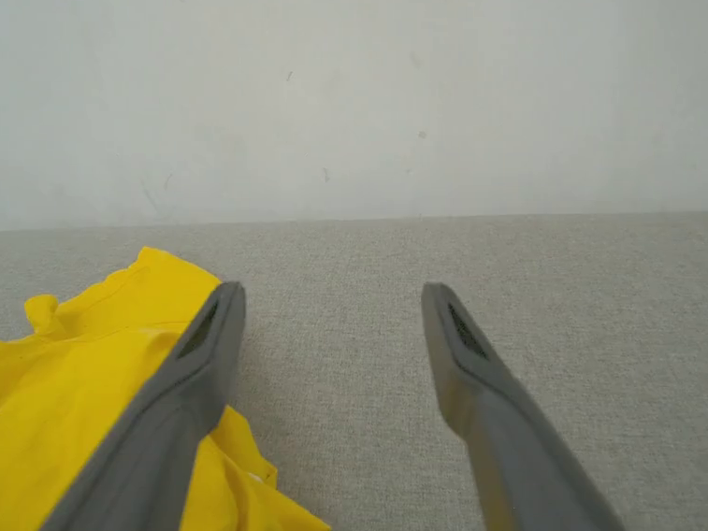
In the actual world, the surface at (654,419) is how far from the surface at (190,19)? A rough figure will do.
22 in.
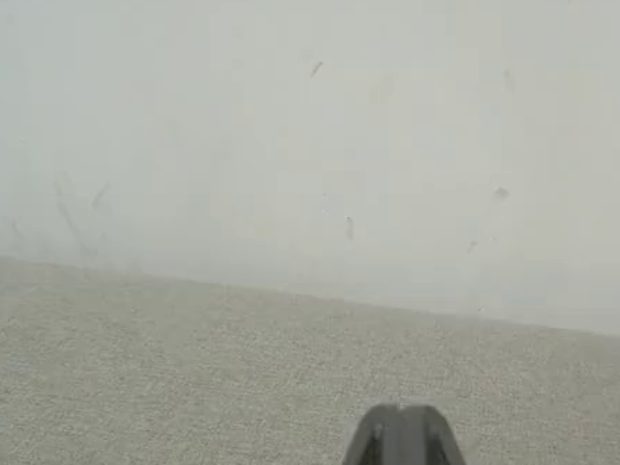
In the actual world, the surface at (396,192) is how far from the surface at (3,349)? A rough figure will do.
12 in.
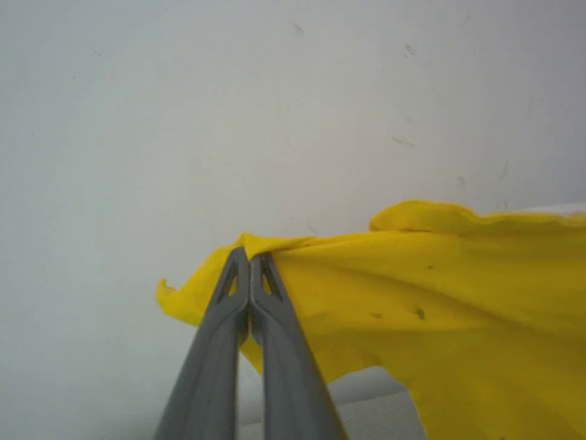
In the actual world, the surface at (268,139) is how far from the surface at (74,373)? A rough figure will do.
19 in.
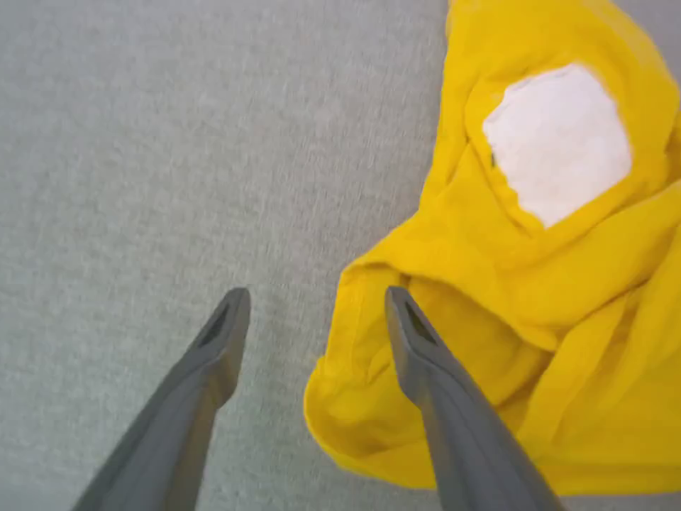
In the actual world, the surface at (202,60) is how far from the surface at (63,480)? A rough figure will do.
7 in.
